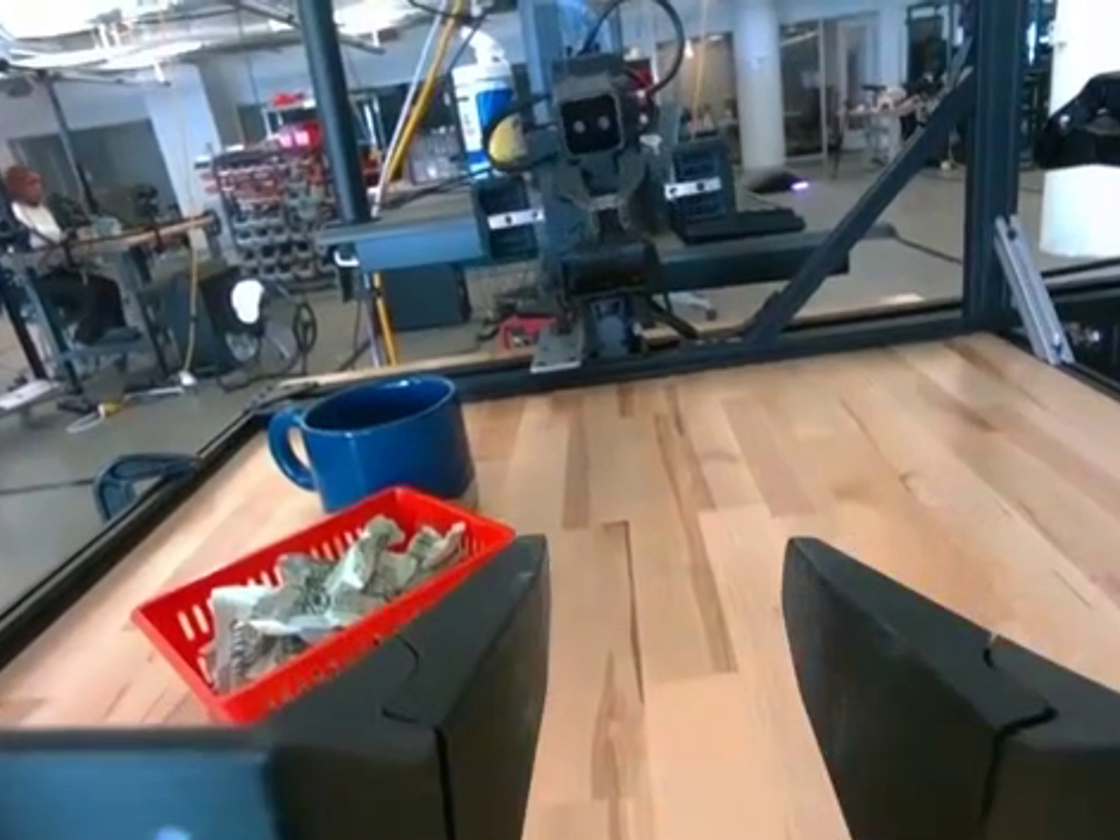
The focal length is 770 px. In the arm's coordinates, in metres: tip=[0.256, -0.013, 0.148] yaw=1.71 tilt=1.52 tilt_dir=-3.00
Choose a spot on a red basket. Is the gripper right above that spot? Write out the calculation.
Red basket: pixel (172, 617)
Spot straight below the gripper: below the picture
Error right in the picture ≈ -0.247 m
Error up in the picture ≈ 0.228 m
Picture right, in the arm's axes = (cos(yaw), sin(yaw)) = (cos(1.71), sin(1.71)) = (-0.139, 0.990)
Picture up, in the arm's axes = (-sin(yaw), cos(yaw)) = (-0.990, -0.139)
Move = error right × picture right + error up × picture up = -0.247 × (-0.139, 0.990) + 0.228 × (-0.990, -0.139) = (-0.191, -0.276) m
Target = tip + move = (0.256, -0.013) + (-0.191, -0.276) = (0.065, -0.289) m
Distance to move = √((-0.191)² + (-0.276)²) = 0.336 m
Lined up (within 0.02 m)? 0.336 ≥ 0.02, so no
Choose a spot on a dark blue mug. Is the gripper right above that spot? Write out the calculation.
Dark blue mug: pixel (384, 431)
Spot straight below the gripper: below the picture
Error right in the picture ≈ -0.157 m
Error up in the picture ≈ 0.345 m
Picture right, in the arm's axes = (cos(yaw), sin(yaw)) = (cos(1.71), sin(1.71)) = (-0.139, 0.990)
Picture up, in the arm's axes = (-sin(yaw), cos(yaw)) = (-0.990, -0.139)
Move = error right × picture right + error up × picture up = -0.157 × (-0.139, 0.990) + 0.345 × (-0.990, -0.139) = (-0.320, -0.203) m
Target = tip + move = (0.256, -0.013) + (-0.320, -0.203) = (-0.064, -0.216) m
Distance to move = √((-0.320)² + (-0.203)²) = 0.379 m
Lined up (within 0.02 m)? 0.379 ≥ 0.02, so no
